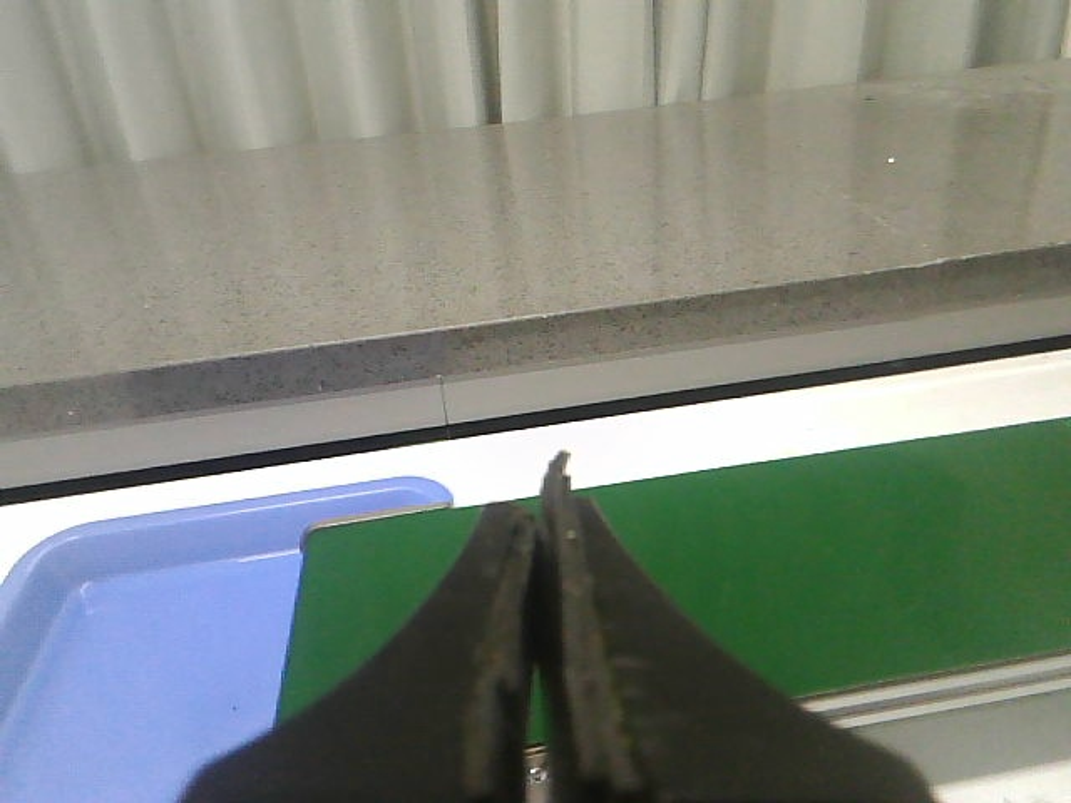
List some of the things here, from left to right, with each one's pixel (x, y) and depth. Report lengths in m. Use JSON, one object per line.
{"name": "blue plastic tray", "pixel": [138, 651], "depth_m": 0.457}
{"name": "green board", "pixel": [830, 572], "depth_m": 0.375}

